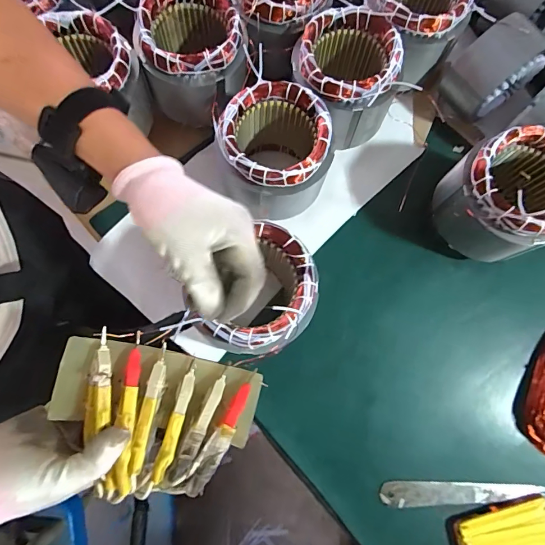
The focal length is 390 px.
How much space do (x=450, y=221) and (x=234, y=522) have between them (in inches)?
46.48

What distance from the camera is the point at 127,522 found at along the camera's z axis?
3.748 feet

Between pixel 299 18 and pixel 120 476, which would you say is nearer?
pixel 120 476

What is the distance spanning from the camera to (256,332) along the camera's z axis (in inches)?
16.58

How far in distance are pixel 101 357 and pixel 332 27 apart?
521 millimetres

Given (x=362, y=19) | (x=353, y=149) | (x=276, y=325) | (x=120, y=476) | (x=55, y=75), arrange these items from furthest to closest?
(x=353, y=149)
(x=362, y=19)
(x=276, y=325)
(x=120, y=476)
(x=55, y=75)

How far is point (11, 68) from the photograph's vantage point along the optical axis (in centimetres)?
29.1

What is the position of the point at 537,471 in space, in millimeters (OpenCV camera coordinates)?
(374, 278, 570)

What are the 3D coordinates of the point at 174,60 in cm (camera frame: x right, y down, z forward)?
(-12.7, -27.7, 49.2)

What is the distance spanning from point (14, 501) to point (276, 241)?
317 millimetres

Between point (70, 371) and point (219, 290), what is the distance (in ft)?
0.517

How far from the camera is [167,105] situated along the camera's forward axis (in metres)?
0.591

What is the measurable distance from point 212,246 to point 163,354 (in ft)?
0.393

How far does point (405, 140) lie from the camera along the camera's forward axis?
0.659 meters

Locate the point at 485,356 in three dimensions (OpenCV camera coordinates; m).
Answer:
(0.318, 0.122, 0.590)

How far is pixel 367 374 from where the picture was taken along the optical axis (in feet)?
1.936

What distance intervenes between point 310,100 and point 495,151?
244 millimetres

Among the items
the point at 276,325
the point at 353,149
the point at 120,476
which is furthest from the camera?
the point at 353,149

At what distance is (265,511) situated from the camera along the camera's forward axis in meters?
1.305

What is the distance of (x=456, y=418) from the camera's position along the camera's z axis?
1.895 ft

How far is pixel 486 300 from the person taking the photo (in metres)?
0.604

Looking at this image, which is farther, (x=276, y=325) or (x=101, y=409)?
(x=276, y=325)

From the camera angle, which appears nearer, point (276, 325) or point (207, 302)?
point (207, 302)
